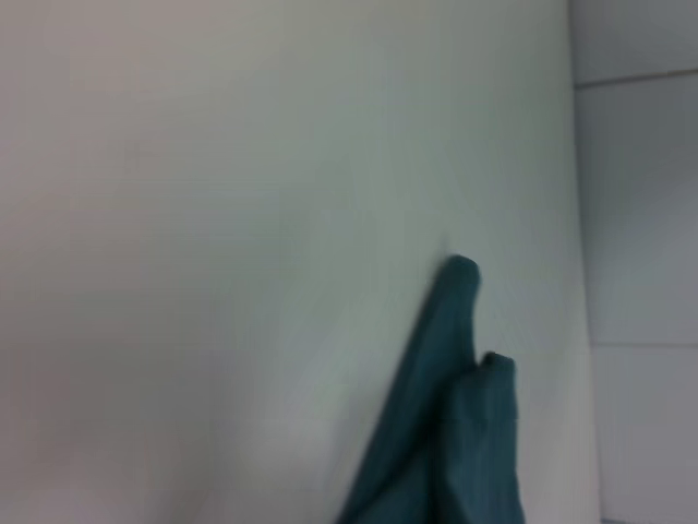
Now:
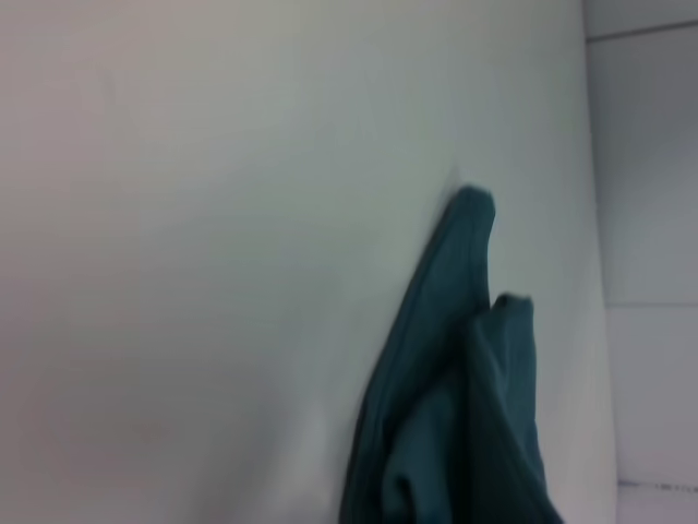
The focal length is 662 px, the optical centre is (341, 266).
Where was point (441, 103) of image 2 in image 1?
[432, 181]
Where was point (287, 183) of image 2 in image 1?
[294, 283]
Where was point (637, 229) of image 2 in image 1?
[621, 271]
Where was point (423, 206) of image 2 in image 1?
[414, 280]
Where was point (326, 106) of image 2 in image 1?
[329, 207]
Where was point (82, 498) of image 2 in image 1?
out of view
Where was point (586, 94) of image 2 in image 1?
[573, 142]
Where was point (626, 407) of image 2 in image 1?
[610, 444]
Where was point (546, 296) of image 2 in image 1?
[531, 344]
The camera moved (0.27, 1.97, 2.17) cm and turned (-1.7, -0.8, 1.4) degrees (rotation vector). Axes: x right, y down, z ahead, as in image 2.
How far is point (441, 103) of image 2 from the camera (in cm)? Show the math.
Match in image 1: (432, 181)
Lens distortion: small
With the camera's turn undone = (432, 181) rotated by (1.7, 0.8, -1.4) degrees = (439, 158)
Disparity in y = 158 - 103 = 55 px
Pixels from centre = 158 - 266 = -108 px
Depth = (focal length × move down - pixels from centre × move ahead) / disparity = (662 × 1.97 - (-108) × 2.17) / 55 = (1304.14 - (-234.36)) / 55 = 1538.5 / 55 = 28.0 cm
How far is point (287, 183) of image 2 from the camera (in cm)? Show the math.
Match in image 1: (294, 283)
Lens distortion: small
With the camera's turn undone = (294, 283) rotated by (1.7, 0.8, -1.4) degrees = (303, 264)
Disparity in y = 264 - 183 = 81 px
Pixels from centre = 264 - 266 = -2 px
Depth = (focal length × move down - pixels from centre × move ahead) / disparity = (662 × 1.97 - (-2) × 2.17) / 81 = (1304.14 - (-4.34)) / 81 = 1308.48 / 81 = 16.2 cm
